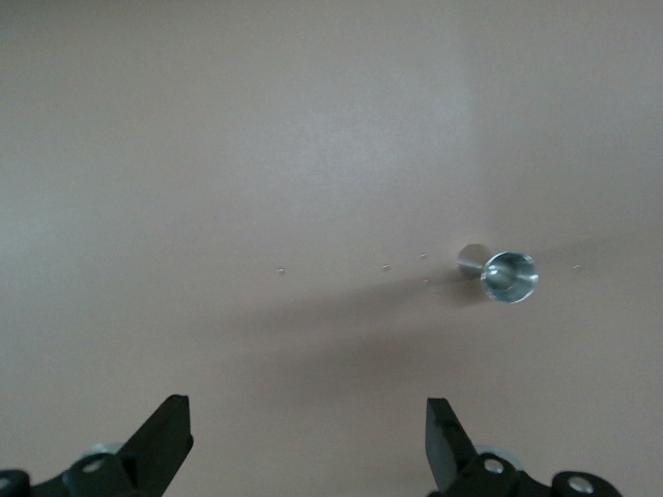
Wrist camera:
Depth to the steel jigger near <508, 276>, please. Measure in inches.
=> 15.9 in or so.
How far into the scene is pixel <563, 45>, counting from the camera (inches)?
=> Roughly 17.3 in.
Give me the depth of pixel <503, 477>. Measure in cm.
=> The depth is 9.9 cm.
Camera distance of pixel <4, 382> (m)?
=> About 0.511 m.
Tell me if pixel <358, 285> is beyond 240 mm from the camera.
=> yes
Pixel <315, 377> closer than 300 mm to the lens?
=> no
